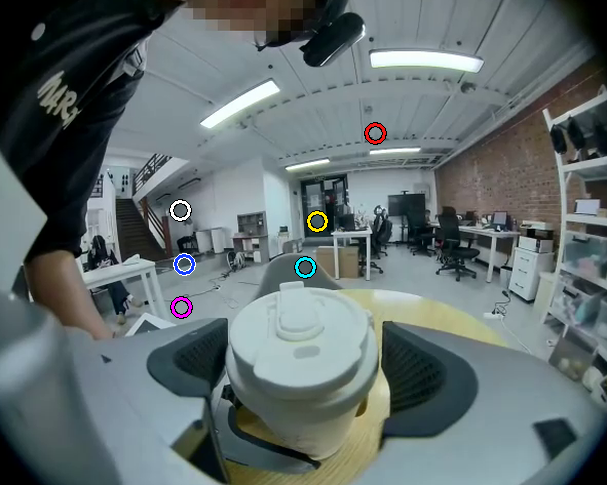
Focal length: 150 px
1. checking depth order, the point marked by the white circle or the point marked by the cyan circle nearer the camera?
point marked by the cyan circle
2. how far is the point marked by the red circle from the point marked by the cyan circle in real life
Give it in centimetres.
373
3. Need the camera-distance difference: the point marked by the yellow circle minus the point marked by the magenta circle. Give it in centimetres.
369
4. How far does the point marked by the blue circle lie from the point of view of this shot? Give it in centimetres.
315
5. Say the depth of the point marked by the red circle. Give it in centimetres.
293
